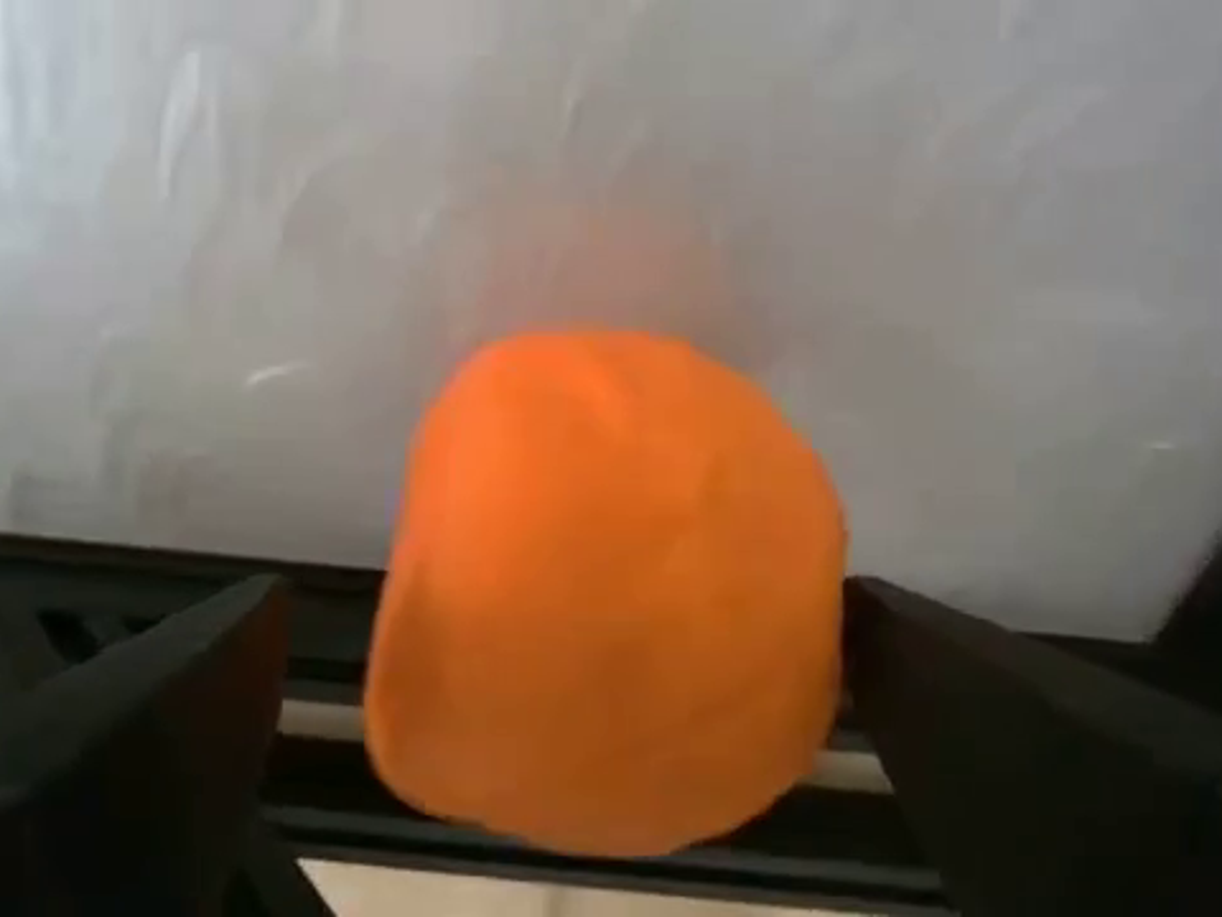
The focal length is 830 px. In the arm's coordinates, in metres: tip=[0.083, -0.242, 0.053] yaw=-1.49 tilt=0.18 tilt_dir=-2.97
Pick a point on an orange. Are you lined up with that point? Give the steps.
Orange: at (612, 592)
Going straight down, the gripper lands at: (570, 610)
Gap right in the picture ≈ 0.004 m
Gap up in the picture ≈ 0.011 m
Picture right, in the arm's axes = (cos(yaw), sin(yaw)) = (cos(-1.49), sin(-1.49)) = (0.081, -0.997)
Picture up, in the arm's axes = (-sin(yaw), cos(yaw)) = (0.997, 0.081)
Move = gap right × picture right + gap up × picture up = 0.004 × (0.081, -0.997) + 0.011 × (0.997, 0.081) = (0.011, -0.003) m
Goal = tip + move = (0.083, -0.242) + (0.011, -0.003) = (0.094, -0.245) m
Length of the move = √(0.011² + (-0.003)²) = 0.011 m
Lined up (within 0.02 m)? 0.011 < 0.02, so yes
